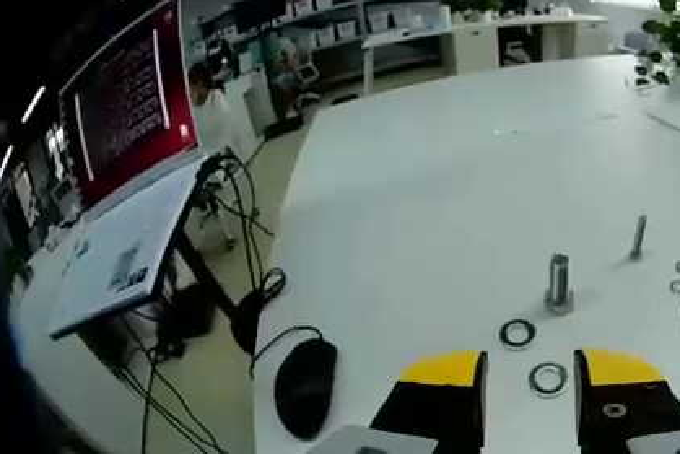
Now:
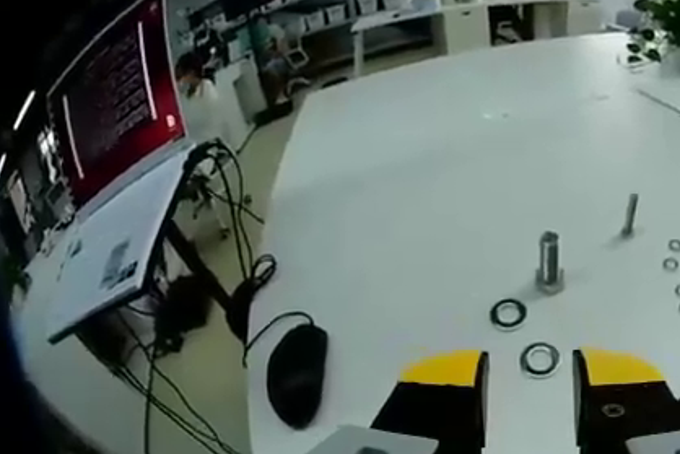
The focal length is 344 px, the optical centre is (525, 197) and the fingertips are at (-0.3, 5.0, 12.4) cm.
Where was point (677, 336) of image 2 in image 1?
out of view
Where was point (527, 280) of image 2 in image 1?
[537, 301]
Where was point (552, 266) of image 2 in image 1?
[561, 287]
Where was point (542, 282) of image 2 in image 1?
[551, 303]
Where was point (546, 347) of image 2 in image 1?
[555, 366]
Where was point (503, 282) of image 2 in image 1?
[512, 301]
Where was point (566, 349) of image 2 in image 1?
[570, 356]
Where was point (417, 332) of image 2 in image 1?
[426, 348]
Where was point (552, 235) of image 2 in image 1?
[562, 257]
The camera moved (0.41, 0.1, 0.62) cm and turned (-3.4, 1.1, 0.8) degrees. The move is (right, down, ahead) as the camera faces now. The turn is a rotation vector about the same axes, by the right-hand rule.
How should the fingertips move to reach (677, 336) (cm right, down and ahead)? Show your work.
Same point in image 1: out of view, so can't triangulate
Depth by eye ≈ 29.0 cm
Right of the camera ≈ 14.7 cm
Down from the camera ≈ 13.3 cm
Offset = (right, down, depth) - fingertips = (14.7, 13.3, 29.0) - (-0.3, 5.0, 12.4) = (15.0, 8.3, 16.6) cm
Between the fingers? no
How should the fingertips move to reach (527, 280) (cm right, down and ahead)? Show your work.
Same point in image 1: (537, 301)
Lens distortion: small
Corrected for the turn = (537, 301) rotated by (3.4, -1.1, -0.8) degrees = (532, 279)
Shift in x = 532 - 527 = 5 px, too small to triangulate
Depth by eye ≈ 35.7 cm
Right of the camera ≈ 0.2 cm
Down from the camera ≈ 8.8 cm
Offset = (right, down, depth) - fingertips = (0.2, 8.8, 35.7) - (-0.3, 5.0, 12.4) = (0.5, 3.8, 23.3) cm
Between the fingers? no
